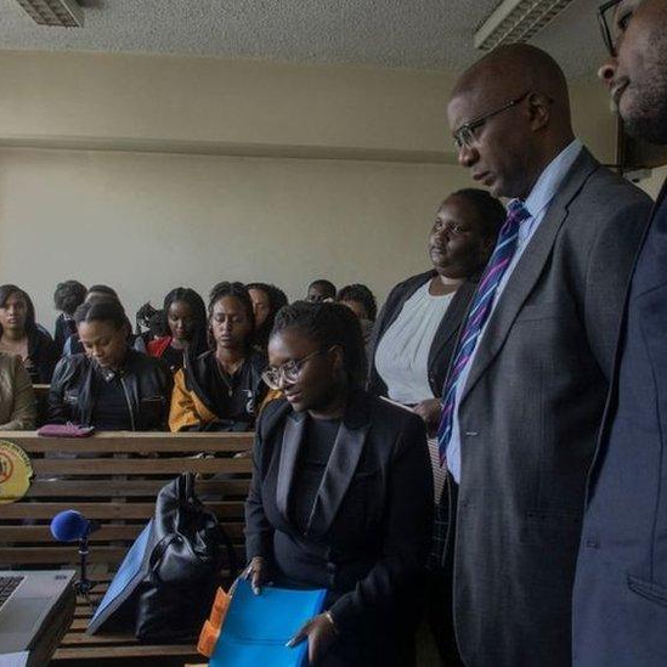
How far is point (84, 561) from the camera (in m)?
1.91
